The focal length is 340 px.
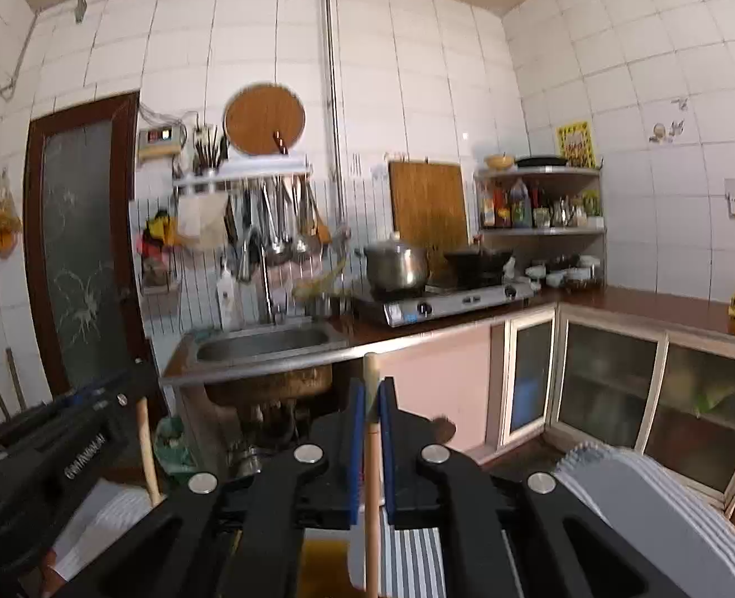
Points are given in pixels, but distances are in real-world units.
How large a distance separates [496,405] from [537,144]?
1633 mm

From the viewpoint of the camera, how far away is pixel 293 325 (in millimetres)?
1326

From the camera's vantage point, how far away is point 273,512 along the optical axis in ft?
0.183

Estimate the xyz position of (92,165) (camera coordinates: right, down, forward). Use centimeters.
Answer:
(-122.3, -59.0, 107.4)

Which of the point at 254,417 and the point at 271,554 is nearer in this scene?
the point at 271,554

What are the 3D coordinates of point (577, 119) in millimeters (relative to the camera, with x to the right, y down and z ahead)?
(1223, -1046, 1525)

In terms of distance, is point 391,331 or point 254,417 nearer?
point 391,331

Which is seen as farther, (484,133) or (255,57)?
(484,133)

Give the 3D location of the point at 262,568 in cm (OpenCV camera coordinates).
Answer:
(-1.7, 4.4, 4.1)

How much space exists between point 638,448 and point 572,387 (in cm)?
44.3

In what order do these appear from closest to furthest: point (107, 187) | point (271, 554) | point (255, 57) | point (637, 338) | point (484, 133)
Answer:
point (271, 554)
point (637, 338)
point (107, 187)
point (255, 57)
point (484, 133)

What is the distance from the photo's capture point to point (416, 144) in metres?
1.630

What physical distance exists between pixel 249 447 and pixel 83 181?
4.447 feet

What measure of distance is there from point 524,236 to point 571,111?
0.849 metres

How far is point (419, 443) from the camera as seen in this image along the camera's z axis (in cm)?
8.4

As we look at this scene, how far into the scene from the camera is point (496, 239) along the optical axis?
183.2cm

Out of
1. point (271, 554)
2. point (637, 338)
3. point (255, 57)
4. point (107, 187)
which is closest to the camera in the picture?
point (271, 554)

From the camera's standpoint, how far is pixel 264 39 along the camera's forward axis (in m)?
1.259

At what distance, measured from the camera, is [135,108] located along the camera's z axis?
1096mm

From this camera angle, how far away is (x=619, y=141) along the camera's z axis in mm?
1315

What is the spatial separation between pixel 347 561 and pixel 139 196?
1527mm

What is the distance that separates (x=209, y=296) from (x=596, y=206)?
1.993 meters

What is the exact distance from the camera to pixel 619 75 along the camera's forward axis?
1.164 metres
